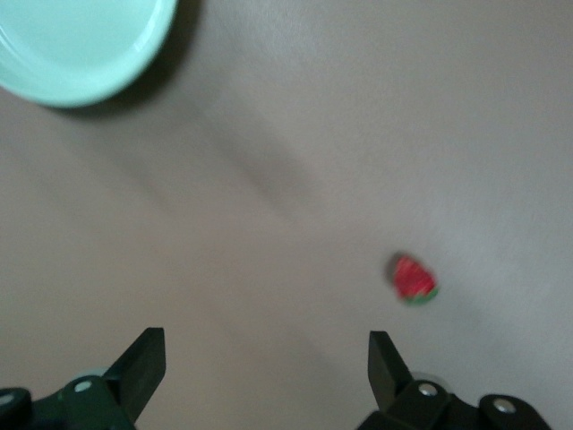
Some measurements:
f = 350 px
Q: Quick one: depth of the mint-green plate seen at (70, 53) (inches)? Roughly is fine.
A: 11 inches
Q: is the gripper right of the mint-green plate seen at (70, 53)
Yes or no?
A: Yes
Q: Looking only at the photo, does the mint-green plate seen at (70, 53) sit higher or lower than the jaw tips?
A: Higher
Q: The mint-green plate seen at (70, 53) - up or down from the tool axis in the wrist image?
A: Up
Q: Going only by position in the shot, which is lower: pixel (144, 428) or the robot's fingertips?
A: Pixel (144, 428)
